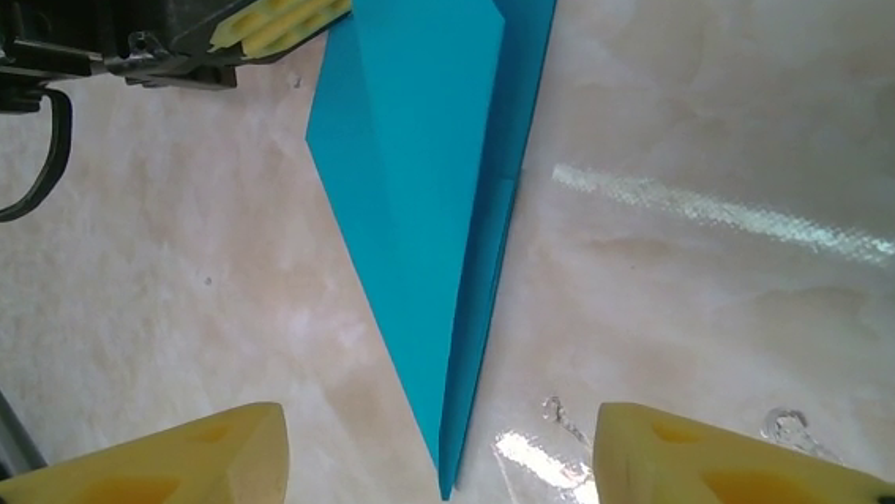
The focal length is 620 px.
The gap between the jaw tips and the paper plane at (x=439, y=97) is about 9.7 cm.
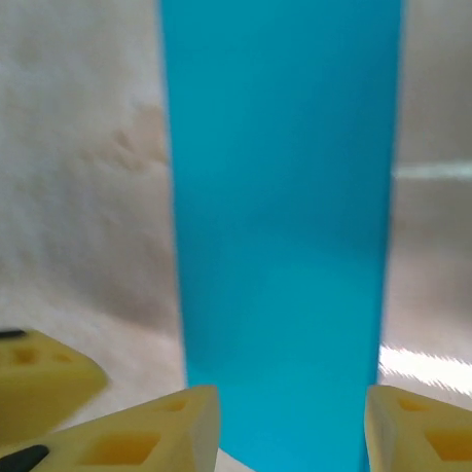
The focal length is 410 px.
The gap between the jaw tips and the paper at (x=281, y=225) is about 6.4 cm.
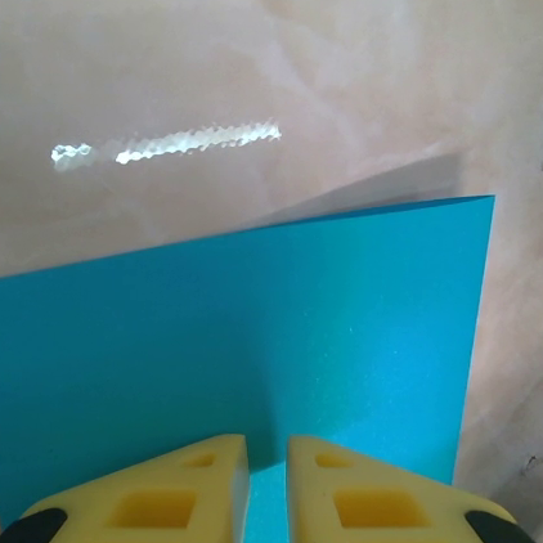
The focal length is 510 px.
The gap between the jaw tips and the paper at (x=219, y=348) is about 2.5 cm.
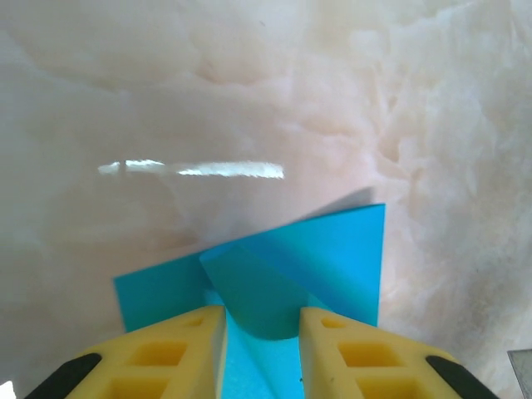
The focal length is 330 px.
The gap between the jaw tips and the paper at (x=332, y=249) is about 3.7 cm.
